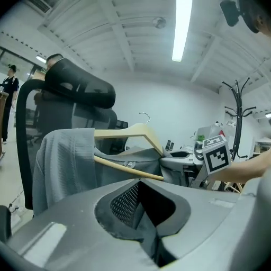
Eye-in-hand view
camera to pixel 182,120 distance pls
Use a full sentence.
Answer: The depth at pixel 182,120 is 5.6 ft.
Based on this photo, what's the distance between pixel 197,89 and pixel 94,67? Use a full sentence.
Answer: A straight line from pixel 197,89 to pixel 94,67 would be 11.1 ft long.
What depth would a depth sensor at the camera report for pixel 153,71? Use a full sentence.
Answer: The distance from the camera to pixel 153,71 is 6.1 ft.
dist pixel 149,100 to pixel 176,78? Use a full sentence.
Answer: Pixel 176,78 lies at a distance from pixel 149,100 of about 3.3 ft.
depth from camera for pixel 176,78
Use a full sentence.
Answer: Pixel 176,78 is at a depth of 5.7 ft.
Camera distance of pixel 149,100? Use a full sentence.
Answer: By my estimate, pixel 149,100 is 6.1 ft from the camera.
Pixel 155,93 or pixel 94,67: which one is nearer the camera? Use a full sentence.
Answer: Between pixel 155,93 and pixel 94,67, the one more in the foreground is pixel 155,93.
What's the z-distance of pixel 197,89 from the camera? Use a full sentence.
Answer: Pixel 197,89 sits 5.3 ft from the camera.
